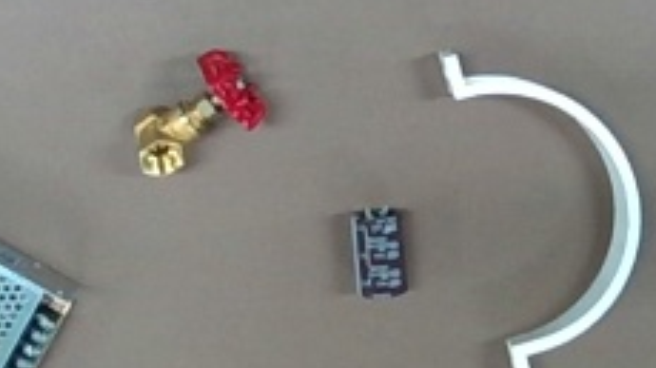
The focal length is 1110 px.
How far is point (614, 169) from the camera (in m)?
0.634
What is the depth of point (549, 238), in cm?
65.5
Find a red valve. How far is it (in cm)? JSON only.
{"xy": [223, 72], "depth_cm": 62.0}
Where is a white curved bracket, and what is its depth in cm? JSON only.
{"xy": [628, 212], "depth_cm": 63.1}
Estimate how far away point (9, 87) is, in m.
0.650
